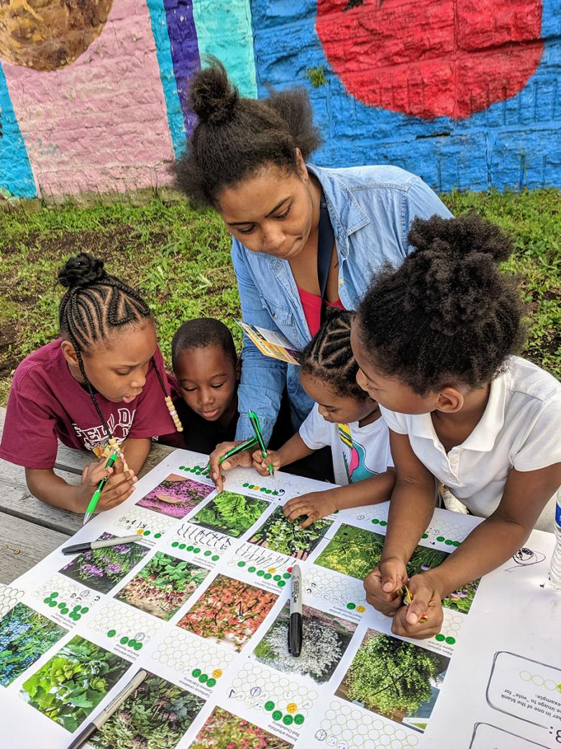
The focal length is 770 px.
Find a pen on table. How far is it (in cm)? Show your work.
Position in the image: (295, 614)
Endpoints: (294, 657), (296, 564)
Size in pixels = sqrt((296 - 294)^2 + (657 - 564)^2) = 93 px
True size ≈ 11.5 cm
Depth = focal length * true size / size in pixels = 770 * 11.5 / 93 = 95.2 cm
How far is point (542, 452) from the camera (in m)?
1.00
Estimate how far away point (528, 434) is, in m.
1.02
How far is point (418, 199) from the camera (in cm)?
126.4
